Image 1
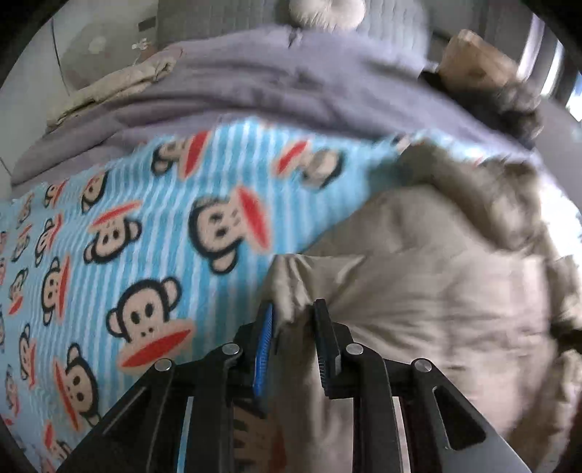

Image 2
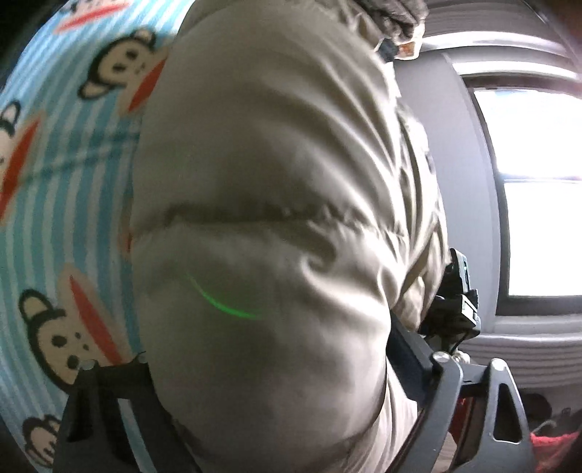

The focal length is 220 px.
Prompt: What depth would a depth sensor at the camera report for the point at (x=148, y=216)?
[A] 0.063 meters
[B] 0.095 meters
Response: A

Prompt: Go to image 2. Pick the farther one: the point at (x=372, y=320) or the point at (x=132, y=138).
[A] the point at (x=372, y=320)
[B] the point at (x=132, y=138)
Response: B

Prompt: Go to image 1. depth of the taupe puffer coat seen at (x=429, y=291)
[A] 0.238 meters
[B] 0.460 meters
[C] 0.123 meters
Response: C

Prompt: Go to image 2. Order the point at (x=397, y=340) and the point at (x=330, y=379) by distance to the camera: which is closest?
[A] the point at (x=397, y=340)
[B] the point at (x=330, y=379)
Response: B

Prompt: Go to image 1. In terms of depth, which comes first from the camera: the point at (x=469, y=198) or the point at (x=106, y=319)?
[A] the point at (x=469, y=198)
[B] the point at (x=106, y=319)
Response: B

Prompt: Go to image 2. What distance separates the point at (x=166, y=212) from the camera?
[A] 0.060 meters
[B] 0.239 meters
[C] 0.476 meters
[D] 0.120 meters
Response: A

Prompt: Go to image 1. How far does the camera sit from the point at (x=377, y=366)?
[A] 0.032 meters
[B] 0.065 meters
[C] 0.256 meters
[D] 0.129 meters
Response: B

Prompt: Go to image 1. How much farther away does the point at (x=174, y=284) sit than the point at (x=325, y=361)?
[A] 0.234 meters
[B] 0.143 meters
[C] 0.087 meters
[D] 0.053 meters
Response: C

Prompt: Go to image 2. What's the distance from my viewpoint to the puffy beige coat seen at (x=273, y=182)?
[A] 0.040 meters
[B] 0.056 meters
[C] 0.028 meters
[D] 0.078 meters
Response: B

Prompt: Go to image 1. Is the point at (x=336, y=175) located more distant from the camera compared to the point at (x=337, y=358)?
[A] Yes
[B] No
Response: A

